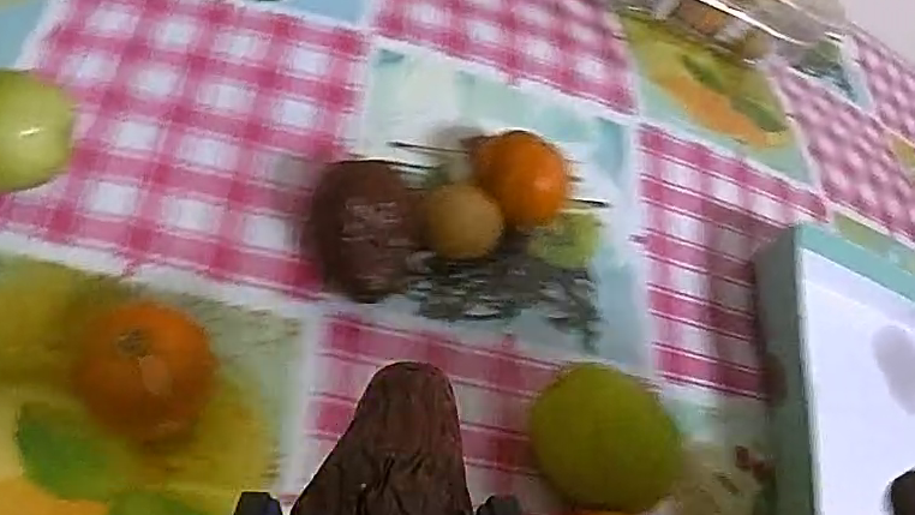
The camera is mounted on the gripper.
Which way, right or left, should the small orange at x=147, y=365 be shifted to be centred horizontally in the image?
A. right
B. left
A.
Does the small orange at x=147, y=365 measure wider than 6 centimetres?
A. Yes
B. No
B.
